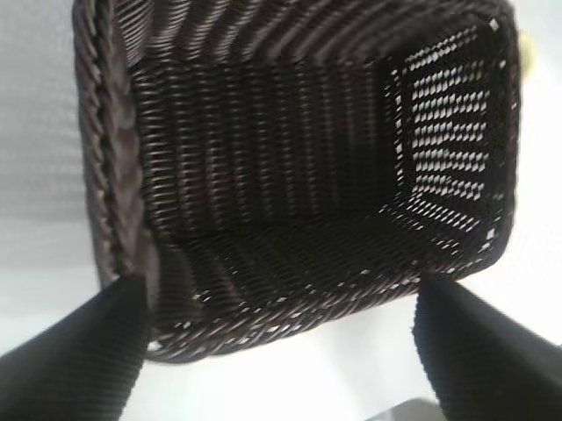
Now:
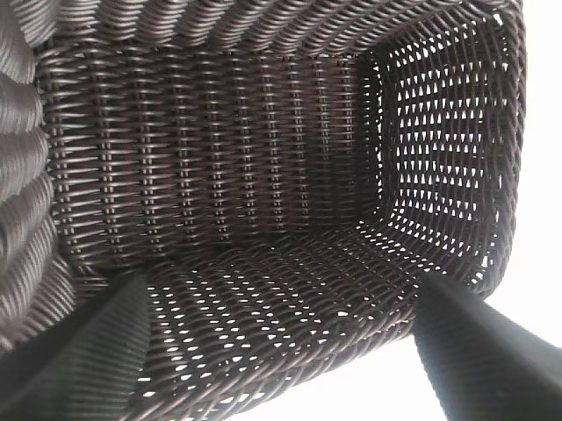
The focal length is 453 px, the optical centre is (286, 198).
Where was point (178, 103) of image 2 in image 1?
[232, 107]
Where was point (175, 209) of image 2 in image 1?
[230, 191]
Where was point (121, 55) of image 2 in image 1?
[189, 71]
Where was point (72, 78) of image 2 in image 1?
[154, 90]
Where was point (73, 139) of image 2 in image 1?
[155, 137]
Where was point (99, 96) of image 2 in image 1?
[174, 103]
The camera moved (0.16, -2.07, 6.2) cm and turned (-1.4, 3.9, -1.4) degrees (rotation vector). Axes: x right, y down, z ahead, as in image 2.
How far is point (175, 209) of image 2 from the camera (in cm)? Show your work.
In image 1: (230, 191)
Lens distortion: small
With the camera's turn undone = (230, 191) rotated by (1.4, -3.9, 1.4) degrees = (199, 178)
Parallax in y = 178 - 209 = -31 px
Pixels from centre = 178 - 198 = -20 px
Depth = (focal length × move down - pixels from centre × move ahead) / parallax = (453 × (-2.07) - (-20) × 6.2) / (-31) = (-937.71 - (-124)) / (-31) = -813.71 / (-31) = 26.2 cm
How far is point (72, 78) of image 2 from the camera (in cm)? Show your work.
In image 1: (154, 90)
Lens distortion: small
With the camera's turn undone = (154, 90) rotated by (1.4, -3.9, 1.4) degrees = (122, 72)
Parallax in x = 122 - 72 = 50 px
Pixels from centre = 122 - 286 = -164 px
Depth = (focal length × move right - pixels from centre × move ahead) / parallax = (453 × 0.16 - (-164) × 6.2) / 50 = (72.48 - (-1016.8)) / 50 = 1089.28 / 50 = 21.8 cm
